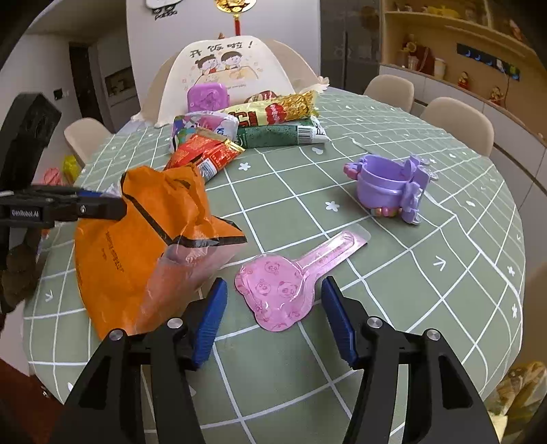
(1) Relative to the camera, is the point at (125, 276) farther off than the point at (249, 174)? Yes or no?
Solution: no
(2) What's the range from the camera to the point at (322, 277) (inches)? Just the number.
Solution: 5.2
(3) Find the distance between the point at (122, 374) and the camera. [inches] Just the number.
Solution: 1.7
(4) Estimate the true distance between the point at (167, 208) and the point at (249, 174). [inches] Just the number.
Solution: 4.9
(5) Would you say the point at (358, 331) sits under 1.6 inches away from the camera? Yes or no?
Solution: no
(6) Compare the point at (167, 208) with the point at (266, 53): which one is closer to the camera?
Solution: point at (167, 208)
